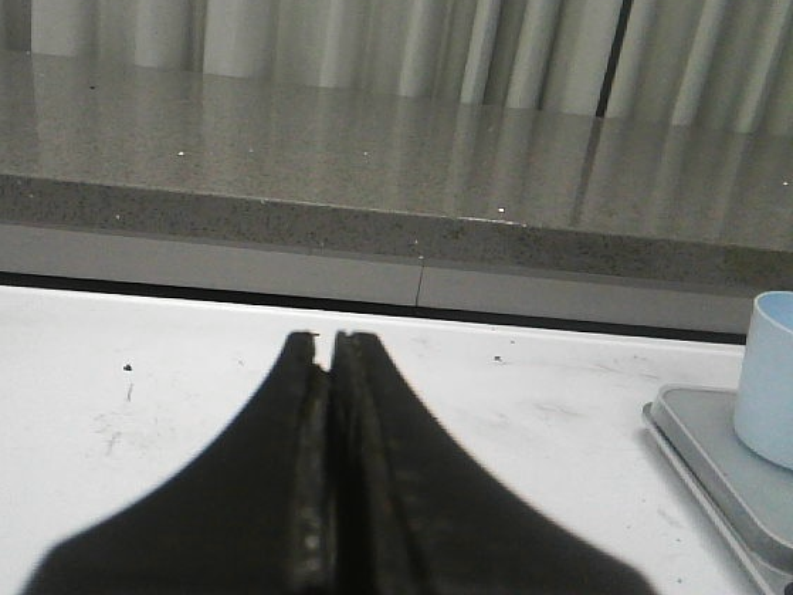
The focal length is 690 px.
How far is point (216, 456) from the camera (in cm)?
7.9
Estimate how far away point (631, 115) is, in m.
1.233
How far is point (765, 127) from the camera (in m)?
1.258
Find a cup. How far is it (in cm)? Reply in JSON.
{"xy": [771, 379], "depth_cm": 38.7}
